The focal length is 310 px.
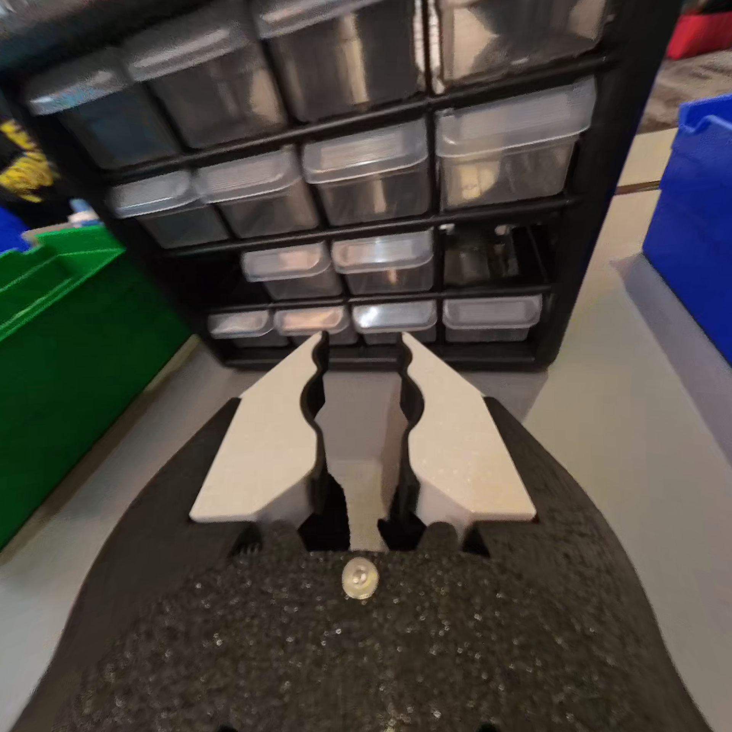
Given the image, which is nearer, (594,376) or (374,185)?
(374,185)

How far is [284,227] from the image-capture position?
0.176 m

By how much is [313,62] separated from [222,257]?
12.0cm

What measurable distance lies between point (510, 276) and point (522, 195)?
0.051 m

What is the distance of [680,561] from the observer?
0.135 meters

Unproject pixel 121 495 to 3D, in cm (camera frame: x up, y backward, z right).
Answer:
(-9.2, -21.9, -17.5)

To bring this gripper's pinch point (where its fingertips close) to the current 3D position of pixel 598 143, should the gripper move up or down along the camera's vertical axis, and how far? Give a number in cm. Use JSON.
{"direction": "up", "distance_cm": 6.7}

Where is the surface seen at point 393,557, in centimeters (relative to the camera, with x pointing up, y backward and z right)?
(-3.2, -5.2, 0.5)

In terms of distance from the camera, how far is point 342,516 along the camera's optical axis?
6.98 inches

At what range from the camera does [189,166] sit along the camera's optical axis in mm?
157

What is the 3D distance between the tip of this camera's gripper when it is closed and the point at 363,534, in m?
0.109

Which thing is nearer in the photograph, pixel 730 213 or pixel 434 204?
pixel 434 204

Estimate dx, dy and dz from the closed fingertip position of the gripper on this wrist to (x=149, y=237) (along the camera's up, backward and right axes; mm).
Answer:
(66, -43, -136)

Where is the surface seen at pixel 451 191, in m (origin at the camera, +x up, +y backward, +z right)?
(0.082, -0.145, 0.041)

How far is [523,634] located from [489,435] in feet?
0.141

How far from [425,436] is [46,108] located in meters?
0.213

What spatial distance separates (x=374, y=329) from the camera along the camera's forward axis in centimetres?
20.6

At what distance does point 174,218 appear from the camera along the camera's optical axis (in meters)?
0.182

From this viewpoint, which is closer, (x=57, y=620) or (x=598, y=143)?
(x=598, y=143)

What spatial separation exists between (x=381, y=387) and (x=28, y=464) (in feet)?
0.840

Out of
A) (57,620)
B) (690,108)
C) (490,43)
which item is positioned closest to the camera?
(490,43)

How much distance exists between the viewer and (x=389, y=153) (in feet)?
0.427

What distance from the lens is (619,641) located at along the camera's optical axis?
0.046m

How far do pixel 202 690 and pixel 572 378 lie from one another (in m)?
0.232

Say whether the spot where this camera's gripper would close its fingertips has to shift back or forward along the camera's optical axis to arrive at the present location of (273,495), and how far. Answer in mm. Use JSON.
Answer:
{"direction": "back", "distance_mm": 86}

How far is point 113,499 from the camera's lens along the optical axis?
8.63 inches

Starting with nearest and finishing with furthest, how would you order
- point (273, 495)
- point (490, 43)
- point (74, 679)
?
point (74, 679)
point (273, 495)
point (490, 43)
